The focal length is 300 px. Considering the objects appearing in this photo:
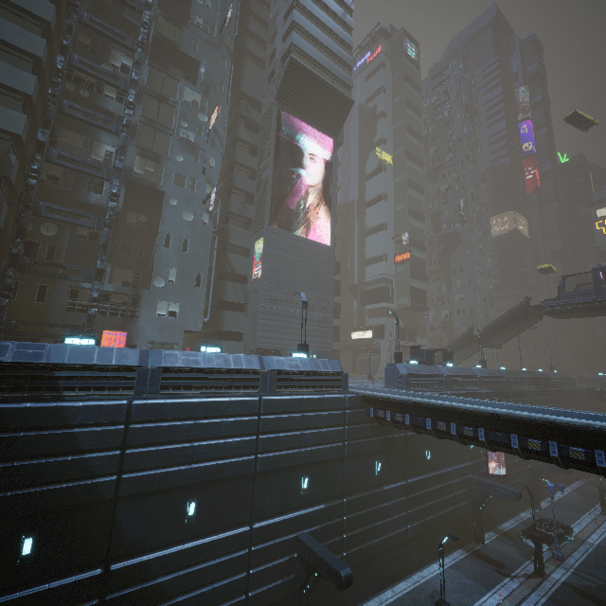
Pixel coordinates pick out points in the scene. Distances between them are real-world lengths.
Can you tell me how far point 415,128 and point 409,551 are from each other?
225 feet

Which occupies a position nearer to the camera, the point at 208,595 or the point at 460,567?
the point at 208,595

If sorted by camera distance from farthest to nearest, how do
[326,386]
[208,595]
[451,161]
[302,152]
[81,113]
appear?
[451,161] → [302,152] → [81,113] → [326,386] → [208,595]

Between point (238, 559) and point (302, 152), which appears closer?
point (238, 559)

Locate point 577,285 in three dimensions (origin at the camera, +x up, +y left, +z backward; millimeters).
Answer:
(2020, -31608, -34938)

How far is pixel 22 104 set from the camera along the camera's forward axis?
19.7 meters

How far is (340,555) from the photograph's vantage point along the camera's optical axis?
17.4m

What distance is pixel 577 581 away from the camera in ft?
67.8

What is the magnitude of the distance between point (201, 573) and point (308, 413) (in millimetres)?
8347

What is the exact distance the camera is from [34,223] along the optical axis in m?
21.3

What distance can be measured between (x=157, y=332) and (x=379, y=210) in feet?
151

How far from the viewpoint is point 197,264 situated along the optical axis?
27.6 m

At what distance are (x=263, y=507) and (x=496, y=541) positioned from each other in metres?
22.7

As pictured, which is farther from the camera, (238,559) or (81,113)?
(81,113)

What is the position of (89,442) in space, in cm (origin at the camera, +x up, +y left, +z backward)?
(-532, 813, -1154)

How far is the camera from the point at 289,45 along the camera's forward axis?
3259cm

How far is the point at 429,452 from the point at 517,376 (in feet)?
64.4

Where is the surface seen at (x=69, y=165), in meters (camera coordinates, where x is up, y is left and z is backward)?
(9.73, 16.48, -21.39)

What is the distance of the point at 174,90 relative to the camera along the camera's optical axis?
28812 mm

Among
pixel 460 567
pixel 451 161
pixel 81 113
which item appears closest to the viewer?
pixel 460 567

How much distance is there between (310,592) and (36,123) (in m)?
34.6

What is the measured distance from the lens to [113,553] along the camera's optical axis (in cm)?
1166

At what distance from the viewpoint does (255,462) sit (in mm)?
15273
